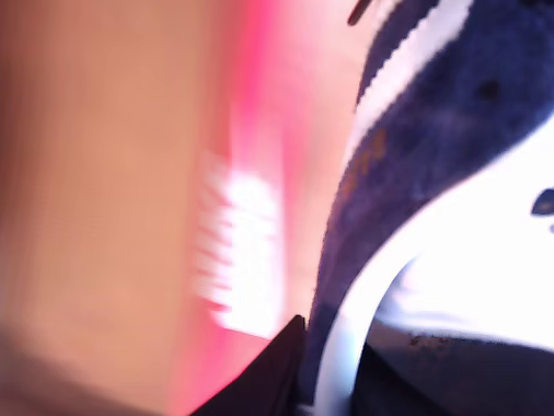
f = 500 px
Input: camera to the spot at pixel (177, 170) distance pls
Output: 32.6 centimetres.
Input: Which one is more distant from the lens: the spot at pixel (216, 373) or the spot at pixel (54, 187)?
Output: The spot at pixel (54, 187).
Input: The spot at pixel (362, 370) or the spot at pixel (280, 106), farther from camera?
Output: The spot at pixel (280, 106).
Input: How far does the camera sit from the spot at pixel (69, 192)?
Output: 36.0 centimetres.
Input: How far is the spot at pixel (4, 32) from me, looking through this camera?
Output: 34.9 centimetres.
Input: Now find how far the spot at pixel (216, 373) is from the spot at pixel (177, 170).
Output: 13.2 centimetres.
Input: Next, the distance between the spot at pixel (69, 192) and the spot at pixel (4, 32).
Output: 11.3 centimetres.
